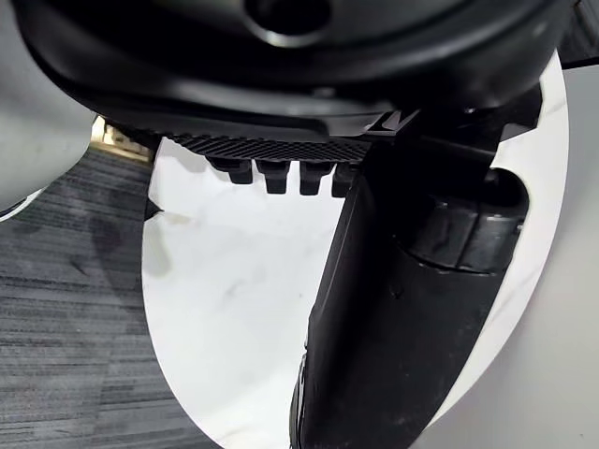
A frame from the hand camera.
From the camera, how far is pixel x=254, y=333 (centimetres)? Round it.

Roughly 31 cm.

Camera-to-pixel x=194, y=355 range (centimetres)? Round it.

Roughly 28 cm.

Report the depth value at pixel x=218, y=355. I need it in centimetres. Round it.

Roughly 29 cm.

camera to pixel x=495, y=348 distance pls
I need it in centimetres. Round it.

Roughly 58 cm.

